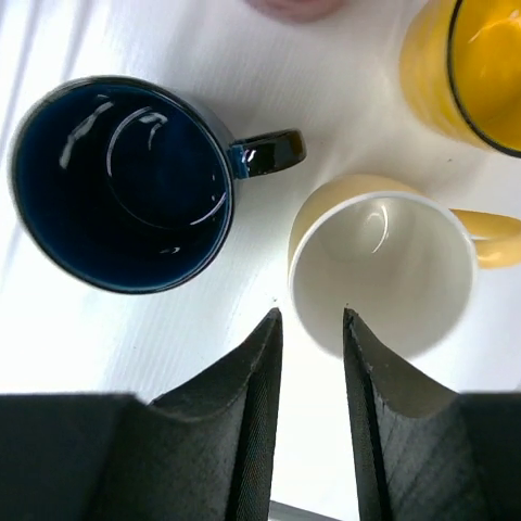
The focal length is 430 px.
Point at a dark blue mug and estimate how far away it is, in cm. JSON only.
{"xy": [125, 173], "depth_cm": 24.3}
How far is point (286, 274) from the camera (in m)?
0.280
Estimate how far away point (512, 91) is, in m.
0.243
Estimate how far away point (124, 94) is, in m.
0.172
